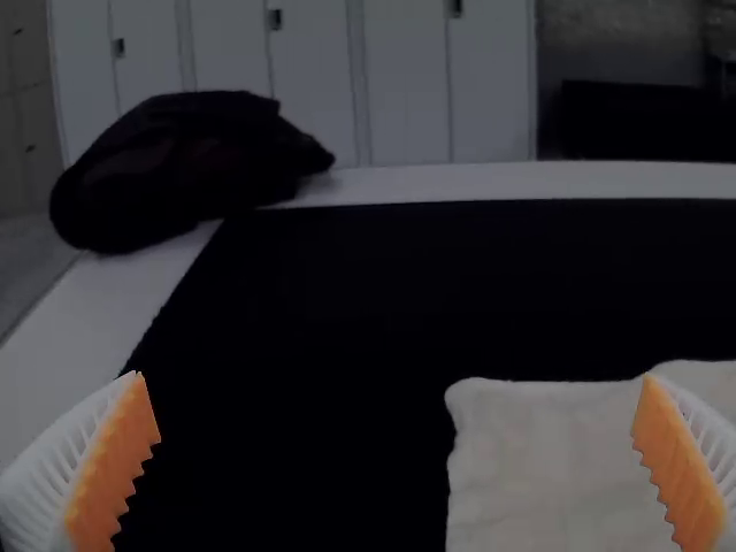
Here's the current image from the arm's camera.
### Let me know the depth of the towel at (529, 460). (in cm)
39.3

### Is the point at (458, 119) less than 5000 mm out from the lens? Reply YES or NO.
YES

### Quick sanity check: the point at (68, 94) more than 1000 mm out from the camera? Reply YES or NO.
YES

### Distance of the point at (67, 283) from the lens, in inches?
28.7

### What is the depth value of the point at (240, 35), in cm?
324.6

